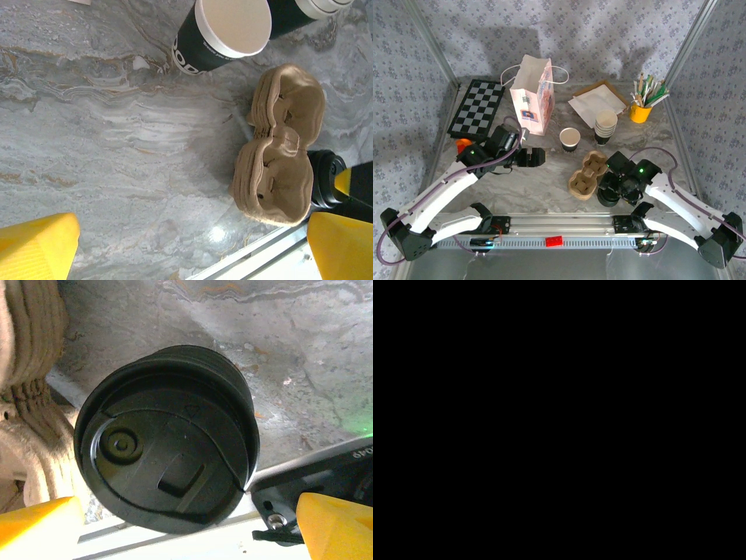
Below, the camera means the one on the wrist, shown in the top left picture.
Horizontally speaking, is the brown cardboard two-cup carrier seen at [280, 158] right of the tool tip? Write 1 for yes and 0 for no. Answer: 1
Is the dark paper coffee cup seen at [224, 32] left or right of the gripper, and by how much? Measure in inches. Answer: Something like 1.2 in right.
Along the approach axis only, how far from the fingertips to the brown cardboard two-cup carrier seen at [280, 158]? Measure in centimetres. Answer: About 20.4 cm, forward only.
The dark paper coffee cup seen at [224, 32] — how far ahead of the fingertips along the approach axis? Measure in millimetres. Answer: Looks like 172 mm.
